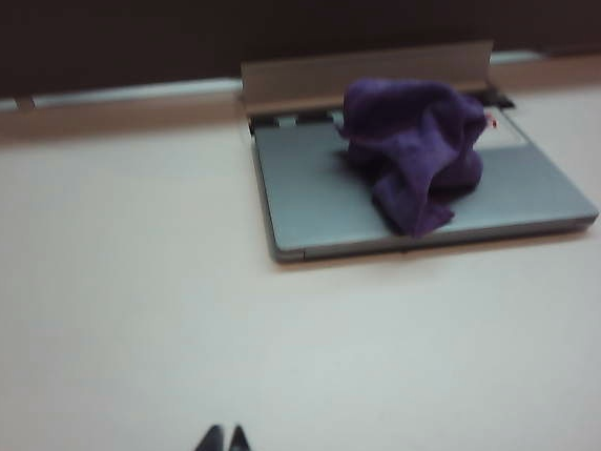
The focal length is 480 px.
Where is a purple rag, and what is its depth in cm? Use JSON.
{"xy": [410, 128], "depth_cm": 47.8}
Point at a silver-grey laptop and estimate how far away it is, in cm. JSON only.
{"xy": [322, 210], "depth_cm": 48.6}
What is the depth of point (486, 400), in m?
0.355
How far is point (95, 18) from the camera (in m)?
0.616
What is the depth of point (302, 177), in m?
0.530
